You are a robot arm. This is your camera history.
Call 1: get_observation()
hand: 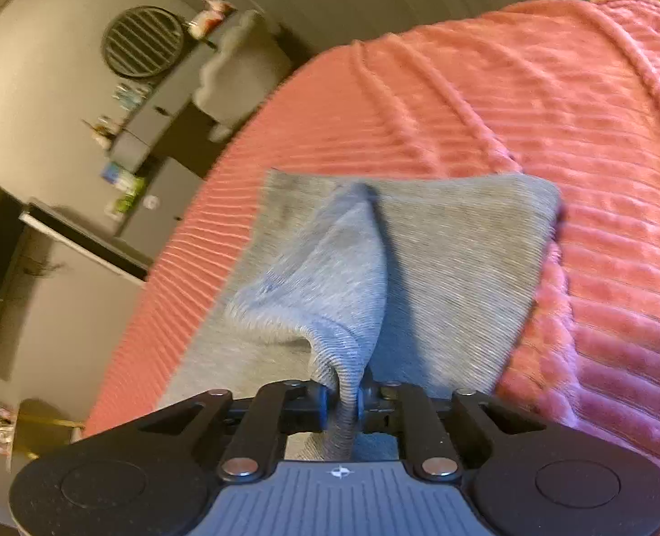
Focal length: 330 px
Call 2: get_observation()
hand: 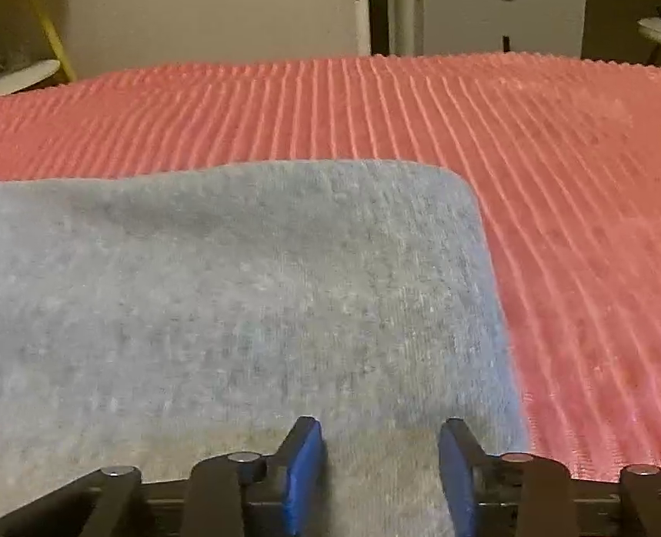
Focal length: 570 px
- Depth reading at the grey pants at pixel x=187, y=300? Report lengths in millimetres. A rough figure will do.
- 190 millimeters
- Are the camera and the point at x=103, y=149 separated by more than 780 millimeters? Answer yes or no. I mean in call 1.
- yes
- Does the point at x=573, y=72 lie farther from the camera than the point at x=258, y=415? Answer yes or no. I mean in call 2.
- yes
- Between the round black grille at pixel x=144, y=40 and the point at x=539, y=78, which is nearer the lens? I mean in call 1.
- the point at x=539, y=78
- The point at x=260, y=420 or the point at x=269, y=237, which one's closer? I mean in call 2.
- the point at x=260, y=420
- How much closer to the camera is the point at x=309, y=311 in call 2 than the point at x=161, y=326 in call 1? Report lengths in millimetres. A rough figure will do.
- 212 millimeters
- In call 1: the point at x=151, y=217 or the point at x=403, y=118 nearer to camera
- the point at x=403, y=118
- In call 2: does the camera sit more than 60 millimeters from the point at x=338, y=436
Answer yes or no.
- yes
